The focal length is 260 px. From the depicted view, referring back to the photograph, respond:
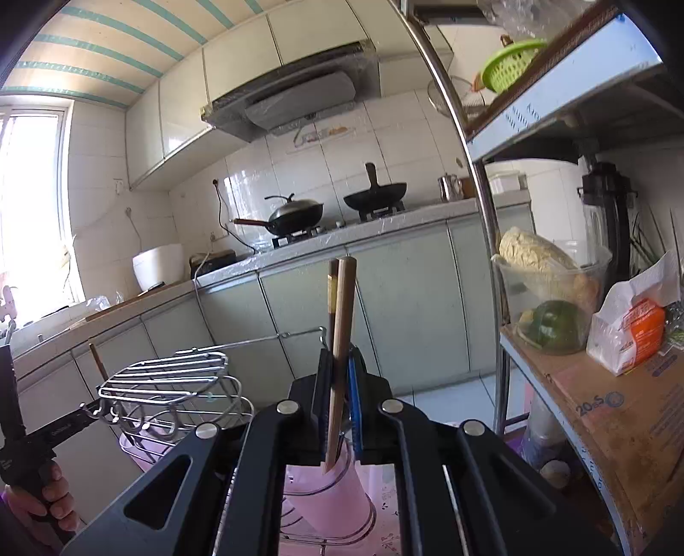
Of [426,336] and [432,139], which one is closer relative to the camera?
[426,336]

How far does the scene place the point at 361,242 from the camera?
3.131ft

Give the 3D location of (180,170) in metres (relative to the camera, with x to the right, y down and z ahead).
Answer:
(-1.068, -0.805, 1.386)

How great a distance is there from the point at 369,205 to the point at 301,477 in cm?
113.3

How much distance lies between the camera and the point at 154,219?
147.3 centimetres

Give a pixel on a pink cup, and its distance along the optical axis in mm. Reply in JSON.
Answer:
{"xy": [328, 501], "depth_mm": 134}

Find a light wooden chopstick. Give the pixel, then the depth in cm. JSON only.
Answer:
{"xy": [342, 342], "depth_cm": 11.6}

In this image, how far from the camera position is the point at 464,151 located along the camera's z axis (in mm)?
428

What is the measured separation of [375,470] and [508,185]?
39.16 inches

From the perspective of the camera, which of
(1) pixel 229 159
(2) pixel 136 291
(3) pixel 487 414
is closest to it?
(3) pixel 487 414

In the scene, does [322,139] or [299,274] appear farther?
[322,139]

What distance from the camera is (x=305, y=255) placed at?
1.003 metres

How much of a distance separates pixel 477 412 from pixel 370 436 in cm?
103.9

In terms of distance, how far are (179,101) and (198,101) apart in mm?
174

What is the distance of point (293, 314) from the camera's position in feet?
3.539

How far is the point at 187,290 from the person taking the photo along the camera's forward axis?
3.532 ft

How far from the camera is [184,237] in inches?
66.70

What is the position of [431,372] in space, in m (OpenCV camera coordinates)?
(0.389, 0.349, 1.048)

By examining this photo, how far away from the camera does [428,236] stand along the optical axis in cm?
90.4
